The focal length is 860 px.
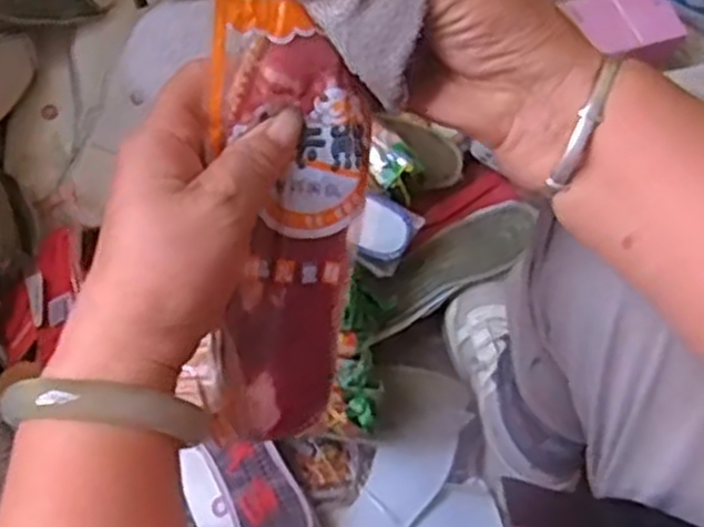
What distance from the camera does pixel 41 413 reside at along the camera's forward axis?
0.964 ft

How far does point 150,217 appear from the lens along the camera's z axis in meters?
0.302

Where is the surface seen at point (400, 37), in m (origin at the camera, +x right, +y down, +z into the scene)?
(0.018, -0.087, 0.328)

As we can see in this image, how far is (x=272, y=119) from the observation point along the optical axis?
1.091 ft

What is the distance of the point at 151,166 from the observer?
1.009 ft

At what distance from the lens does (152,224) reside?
302 millimetres

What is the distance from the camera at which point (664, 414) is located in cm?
41.6

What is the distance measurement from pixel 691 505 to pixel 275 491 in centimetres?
40.0

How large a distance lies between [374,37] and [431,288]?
51.2 centimetres

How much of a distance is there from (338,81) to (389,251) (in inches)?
17.52

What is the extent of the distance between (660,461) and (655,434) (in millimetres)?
13

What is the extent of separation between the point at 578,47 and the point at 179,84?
159 mm

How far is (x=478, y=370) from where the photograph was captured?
76.6 cm

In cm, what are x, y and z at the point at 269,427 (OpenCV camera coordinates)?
(-3.5, 6.7, 35.8)

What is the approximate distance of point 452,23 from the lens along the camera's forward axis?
333 mm

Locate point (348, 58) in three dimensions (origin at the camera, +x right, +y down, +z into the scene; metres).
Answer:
(-0.002, -0.081, 0.334)

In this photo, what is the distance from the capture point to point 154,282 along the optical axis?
296 mm
